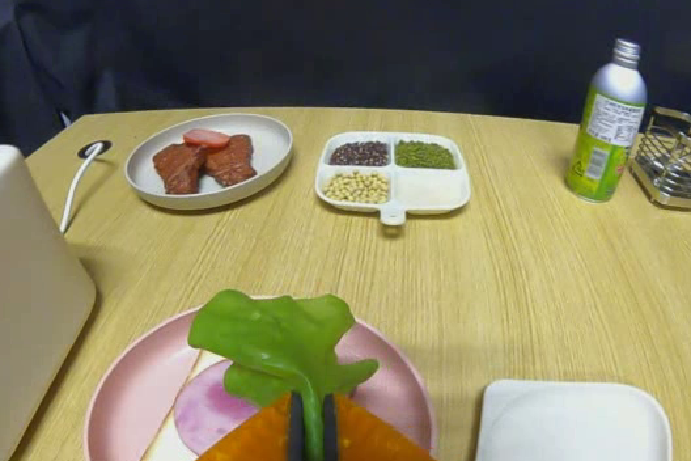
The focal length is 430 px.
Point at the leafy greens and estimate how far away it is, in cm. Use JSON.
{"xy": [280, 341], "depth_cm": 15.9}
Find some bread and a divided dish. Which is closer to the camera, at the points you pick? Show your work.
Bread: pixel (169, 453), depth ≈ 18.9 cm
Divided dish: pixel (393, 172), depth ≈ 43.1 cm
Compare the depths: 18.9 < 43.1
Closer: bread
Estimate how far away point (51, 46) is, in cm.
76.4
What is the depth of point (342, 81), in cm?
69.9
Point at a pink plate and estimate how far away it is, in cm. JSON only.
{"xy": [117, 411], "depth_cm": 21.1}
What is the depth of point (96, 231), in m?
0.40
